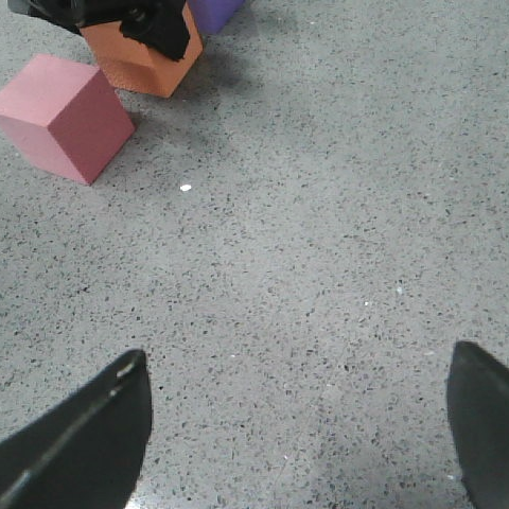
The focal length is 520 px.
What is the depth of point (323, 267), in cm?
31.8
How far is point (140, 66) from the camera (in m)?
0.40
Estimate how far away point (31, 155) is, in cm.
38.1
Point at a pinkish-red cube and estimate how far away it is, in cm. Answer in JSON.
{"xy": [62, 113], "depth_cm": 34.0}
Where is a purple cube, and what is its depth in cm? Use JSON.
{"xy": [212, 21], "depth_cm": 44.9}
